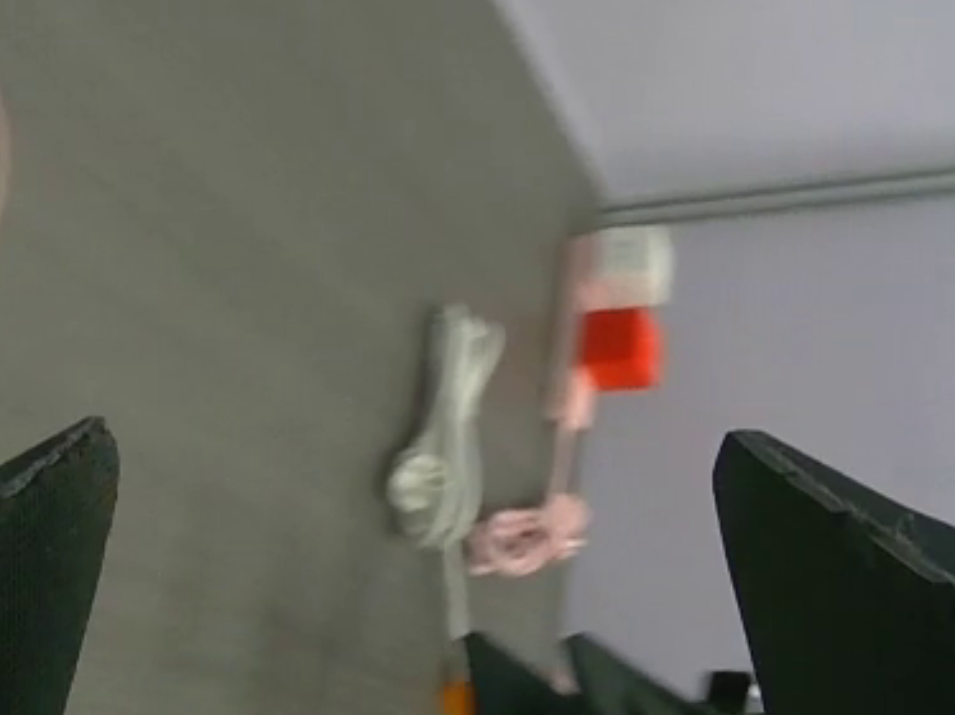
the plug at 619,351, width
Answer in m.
I'd put it at 0.077 meters.
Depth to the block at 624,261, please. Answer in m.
About 0.968 meters from the camera.
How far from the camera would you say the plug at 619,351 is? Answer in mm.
Roughly 914 millimeters from the viewpoint.
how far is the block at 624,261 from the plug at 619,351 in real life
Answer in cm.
Close to 10.2 centimeters.
